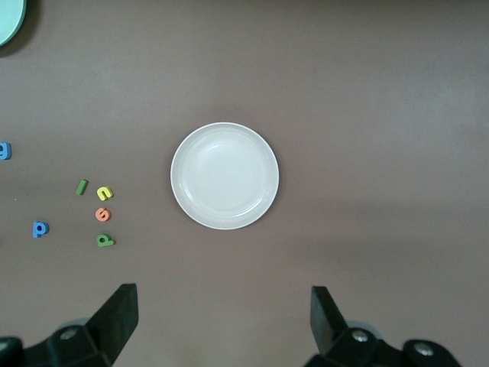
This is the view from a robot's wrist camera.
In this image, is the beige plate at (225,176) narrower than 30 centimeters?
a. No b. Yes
b.
